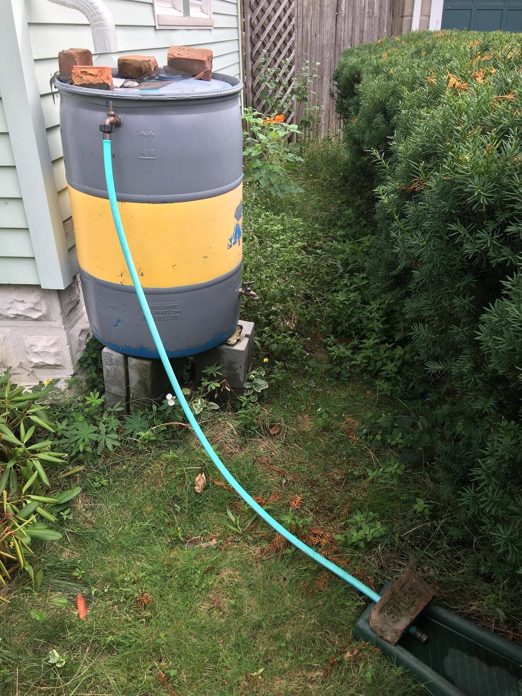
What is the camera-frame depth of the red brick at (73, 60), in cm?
215.0
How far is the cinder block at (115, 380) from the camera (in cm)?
251.2
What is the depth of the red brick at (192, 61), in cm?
235.0
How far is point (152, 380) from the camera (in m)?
2.498
